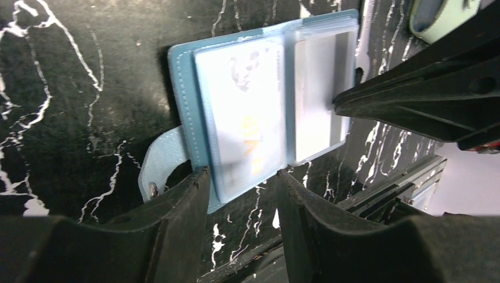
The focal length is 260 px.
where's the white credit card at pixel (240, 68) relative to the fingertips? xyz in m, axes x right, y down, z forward [0.000, -0.058, -0.013]
